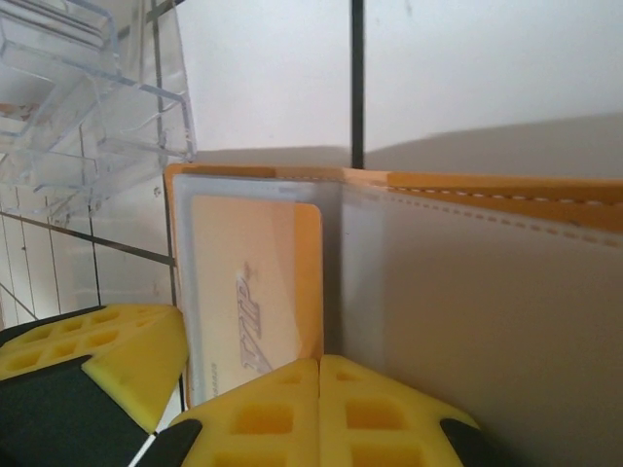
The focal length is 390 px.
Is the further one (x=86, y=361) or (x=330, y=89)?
(x=86, y=361)

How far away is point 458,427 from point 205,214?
0.089m

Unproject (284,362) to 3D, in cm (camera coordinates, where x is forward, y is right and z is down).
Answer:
(9.9, -0.7, 3.2)

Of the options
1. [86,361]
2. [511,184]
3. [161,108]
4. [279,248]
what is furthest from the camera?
[161,108]

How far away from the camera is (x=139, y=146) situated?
17.1 centimetres

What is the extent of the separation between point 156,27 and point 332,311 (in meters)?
0.131

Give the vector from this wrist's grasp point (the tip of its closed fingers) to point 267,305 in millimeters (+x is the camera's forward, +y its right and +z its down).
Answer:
(9, -14, -17)

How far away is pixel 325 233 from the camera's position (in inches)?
3.57

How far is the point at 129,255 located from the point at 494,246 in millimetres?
180

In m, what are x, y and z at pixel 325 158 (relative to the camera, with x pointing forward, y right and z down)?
(0.100, 0.004, -0.021)

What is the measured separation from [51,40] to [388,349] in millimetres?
136

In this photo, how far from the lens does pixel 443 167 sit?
0.079 meters

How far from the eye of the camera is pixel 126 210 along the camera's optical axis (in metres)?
0.193

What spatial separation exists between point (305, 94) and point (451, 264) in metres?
0.059

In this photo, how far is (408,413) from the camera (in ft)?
0.219

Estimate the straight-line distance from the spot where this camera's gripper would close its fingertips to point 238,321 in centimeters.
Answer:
3.2

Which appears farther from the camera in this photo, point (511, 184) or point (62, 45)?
point (62, 45)

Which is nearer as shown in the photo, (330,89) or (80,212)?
(330,89)

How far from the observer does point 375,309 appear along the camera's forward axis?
88mm

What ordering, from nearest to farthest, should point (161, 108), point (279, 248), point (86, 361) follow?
point (279, 248)
point (86, 361)
point (161, 108)

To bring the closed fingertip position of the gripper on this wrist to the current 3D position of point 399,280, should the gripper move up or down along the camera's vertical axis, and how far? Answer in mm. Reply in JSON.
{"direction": "up", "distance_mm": 25}

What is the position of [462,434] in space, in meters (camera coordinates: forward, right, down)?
(0.058, 0.023, 0.030)

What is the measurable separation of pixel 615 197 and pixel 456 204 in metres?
0.024

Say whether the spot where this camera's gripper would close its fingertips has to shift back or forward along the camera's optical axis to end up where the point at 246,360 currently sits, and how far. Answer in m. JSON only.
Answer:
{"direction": "forward", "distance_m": 0.019}

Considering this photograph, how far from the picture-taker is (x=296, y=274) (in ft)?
0.304

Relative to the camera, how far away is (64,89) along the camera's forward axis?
15.2 cm

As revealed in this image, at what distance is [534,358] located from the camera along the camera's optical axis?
2.56 inches
